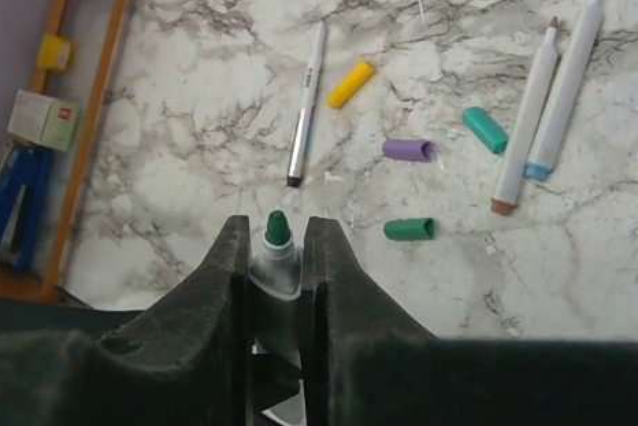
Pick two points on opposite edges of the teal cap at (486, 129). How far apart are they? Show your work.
True size ≈ 3.1 cm
Edges: (466, 110), (504, 147)
Size in pixels = sqrt((504 - 466)^2 + (147 - 110)^2) = 53 px
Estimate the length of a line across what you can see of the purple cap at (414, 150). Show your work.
True size ≈ 3.2 cm
Edges: (382, 150), (433, 150)
Size in pixels = 433 - 382 = 51 px
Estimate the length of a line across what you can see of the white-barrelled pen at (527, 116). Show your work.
True size ≈ 11.1 cm
Edges: (500, 214), (556, 19)
Size in pixels = sqrt((556 - 500)^2 + (214 - 19)^2) = 203 px
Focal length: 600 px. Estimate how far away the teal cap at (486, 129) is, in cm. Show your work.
Distance = focal length * true size / size in pixels = 600 * 3.1 / 53 = 35.1 cm
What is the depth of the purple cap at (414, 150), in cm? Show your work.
Distance = focal length * true size / size in pixels = 600 * 3.2 / 51 = 37.6 cm
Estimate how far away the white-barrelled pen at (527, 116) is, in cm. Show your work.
Distance = focal length * true size / size in pixels = 600 * 11.1 / 203 = 32.8 cm
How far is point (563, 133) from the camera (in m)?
0.316
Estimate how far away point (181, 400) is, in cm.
4.8
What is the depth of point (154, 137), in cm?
59.0
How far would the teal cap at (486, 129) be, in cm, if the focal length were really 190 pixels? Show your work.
Distance = focal length * true size / size in pixels = 190 * 3.1 / 53 = 11.1 cm
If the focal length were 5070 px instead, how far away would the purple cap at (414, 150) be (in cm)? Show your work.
Distance = focal length * true size / size in pixels = 5070 * 3.2 / 51 = 318.1 cm
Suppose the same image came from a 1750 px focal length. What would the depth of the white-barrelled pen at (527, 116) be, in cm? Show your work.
Distance = focal length * true size / size in pixels = 1750 * 11.1 / 203 = 95.7 cm
